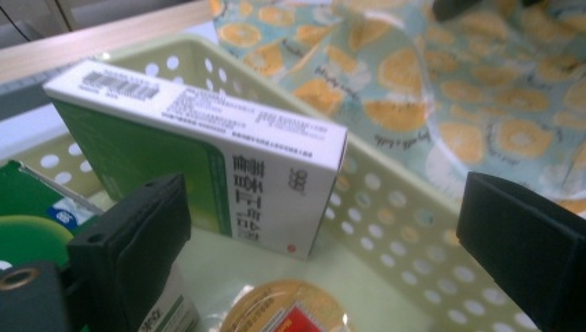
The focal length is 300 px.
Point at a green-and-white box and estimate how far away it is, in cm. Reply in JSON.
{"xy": [208, 166], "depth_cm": 14.5}
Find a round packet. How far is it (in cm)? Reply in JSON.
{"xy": [290, 311], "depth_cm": 15.1}
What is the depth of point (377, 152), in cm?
15.0
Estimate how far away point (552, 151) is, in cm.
28.1
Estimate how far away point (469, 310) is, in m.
0.153
